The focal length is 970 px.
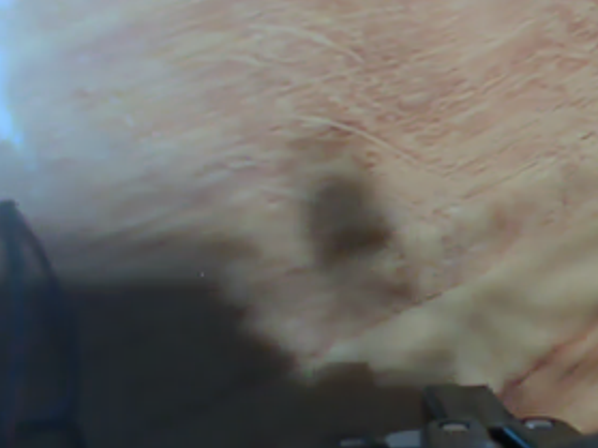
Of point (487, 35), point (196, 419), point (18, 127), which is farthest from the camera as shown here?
point (487, 35)

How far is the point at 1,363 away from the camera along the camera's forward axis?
245 millimetres

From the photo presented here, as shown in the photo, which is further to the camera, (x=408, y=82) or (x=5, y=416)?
(x=408, y=82)

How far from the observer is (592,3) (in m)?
0.305

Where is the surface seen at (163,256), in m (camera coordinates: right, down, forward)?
(-0.036, 0.009, 0.258)

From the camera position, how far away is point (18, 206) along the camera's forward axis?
0.800 ft

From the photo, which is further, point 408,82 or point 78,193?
point 408,82

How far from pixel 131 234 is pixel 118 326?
0.024 meters

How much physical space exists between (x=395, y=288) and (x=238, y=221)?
0.052 metres

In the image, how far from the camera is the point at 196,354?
0.864ft

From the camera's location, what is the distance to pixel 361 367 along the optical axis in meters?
0.282

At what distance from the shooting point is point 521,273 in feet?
0.987

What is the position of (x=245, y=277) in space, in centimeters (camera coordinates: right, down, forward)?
(-1.5, 1.5, 26.7)

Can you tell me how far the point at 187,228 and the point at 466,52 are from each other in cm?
10.0

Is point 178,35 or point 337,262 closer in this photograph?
point 178,35

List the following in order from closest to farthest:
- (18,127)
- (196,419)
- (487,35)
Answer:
(18,127) < (196,419) < (487,35)

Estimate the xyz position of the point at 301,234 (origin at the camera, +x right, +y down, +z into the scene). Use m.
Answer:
(0.001, 0.003, 0.273)

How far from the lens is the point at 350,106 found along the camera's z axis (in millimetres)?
276

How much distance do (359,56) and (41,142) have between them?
92mm

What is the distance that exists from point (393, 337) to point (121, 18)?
0.391 ft

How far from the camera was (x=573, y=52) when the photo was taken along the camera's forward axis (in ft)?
0.996

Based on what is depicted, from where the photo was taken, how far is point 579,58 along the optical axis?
1.000 ft
